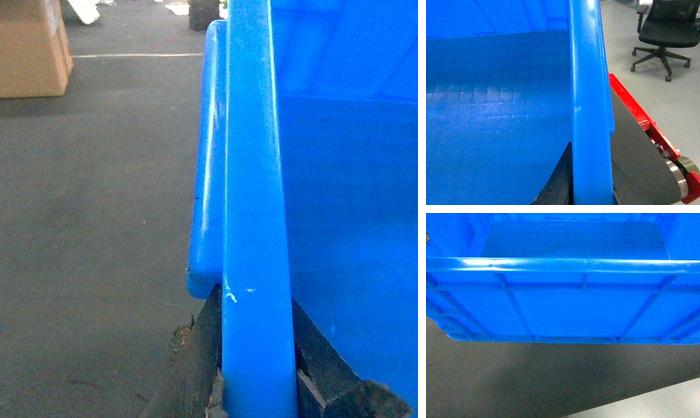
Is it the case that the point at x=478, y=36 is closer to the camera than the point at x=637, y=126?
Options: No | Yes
Yes
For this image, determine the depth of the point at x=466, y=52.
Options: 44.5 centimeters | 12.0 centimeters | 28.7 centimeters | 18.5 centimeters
28.7 centimeters
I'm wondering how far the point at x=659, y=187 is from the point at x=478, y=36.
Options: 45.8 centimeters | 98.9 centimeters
45.8 centimeters
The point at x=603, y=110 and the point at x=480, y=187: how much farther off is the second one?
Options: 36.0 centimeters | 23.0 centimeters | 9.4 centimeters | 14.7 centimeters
14.7 centimeters
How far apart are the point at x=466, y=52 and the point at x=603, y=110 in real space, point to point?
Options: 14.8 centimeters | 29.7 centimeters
29.7 centimeters
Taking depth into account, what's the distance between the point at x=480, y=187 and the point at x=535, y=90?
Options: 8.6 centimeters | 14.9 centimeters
14.9 centimeters
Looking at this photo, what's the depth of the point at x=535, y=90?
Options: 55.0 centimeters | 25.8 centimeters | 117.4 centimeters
25.8 centimeters
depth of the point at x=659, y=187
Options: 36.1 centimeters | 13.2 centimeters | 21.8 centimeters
36.1 centimeters
